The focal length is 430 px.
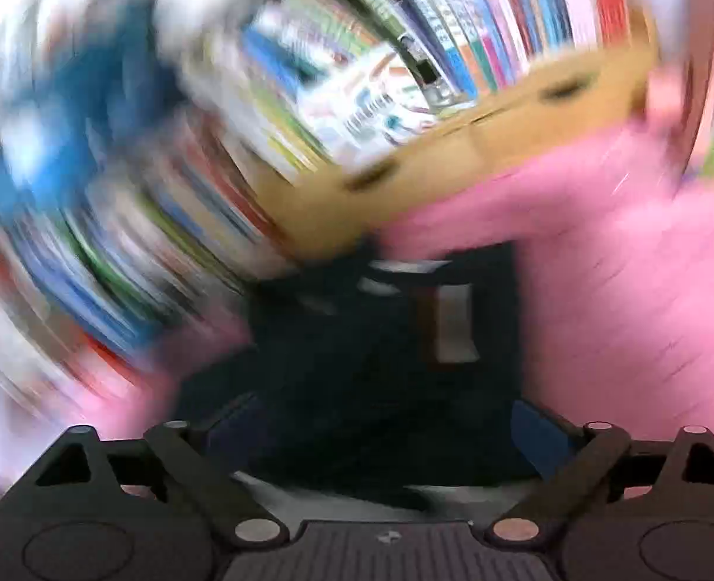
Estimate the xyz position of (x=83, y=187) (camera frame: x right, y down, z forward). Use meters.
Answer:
(-0.368, -0.137, 0.498)

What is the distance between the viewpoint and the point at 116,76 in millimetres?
426

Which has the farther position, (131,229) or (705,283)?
(131,229)

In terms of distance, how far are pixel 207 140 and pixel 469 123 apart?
29.1cm

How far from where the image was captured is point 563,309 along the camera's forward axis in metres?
0.296

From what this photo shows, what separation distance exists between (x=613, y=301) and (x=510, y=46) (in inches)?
11.39

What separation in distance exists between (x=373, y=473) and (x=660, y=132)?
40.0cm

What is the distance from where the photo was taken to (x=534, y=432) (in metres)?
0.106

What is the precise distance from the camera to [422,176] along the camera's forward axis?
467mm

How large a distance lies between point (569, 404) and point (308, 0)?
45.4cm

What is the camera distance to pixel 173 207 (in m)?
0.542

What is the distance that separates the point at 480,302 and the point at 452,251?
0.069m

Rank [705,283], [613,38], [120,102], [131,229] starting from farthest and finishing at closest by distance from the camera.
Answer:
[131,229] → [120,102] → [613,38] → [705,283]

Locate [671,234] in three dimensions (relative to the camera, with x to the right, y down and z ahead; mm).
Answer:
(243, -45, 278)

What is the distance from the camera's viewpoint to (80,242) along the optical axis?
53.7 centimetres

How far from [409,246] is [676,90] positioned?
29.4 centimetres

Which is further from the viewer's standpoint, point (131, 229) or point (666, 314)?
point (131, 229)

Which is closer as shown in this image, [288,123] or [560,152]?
[560,152]

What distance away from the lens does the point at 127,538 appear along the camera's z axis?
50 mm

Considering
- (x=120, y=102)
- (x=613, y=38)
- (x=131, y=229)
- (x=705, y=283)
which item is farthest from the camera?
(x=131, y=229)

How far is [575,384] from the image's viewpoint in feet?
0.841

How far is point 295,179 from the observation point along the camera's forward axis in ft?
1.589

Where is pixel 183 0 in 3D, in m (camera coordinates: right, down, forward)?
(-0.200, -0.323, 0.390)
